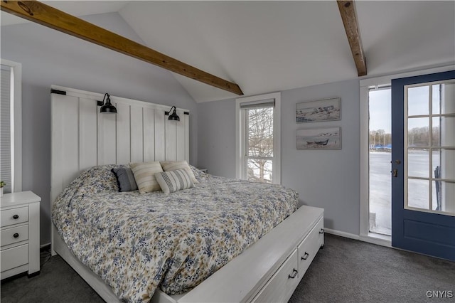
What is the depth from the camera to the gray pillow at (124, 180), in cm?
257.8
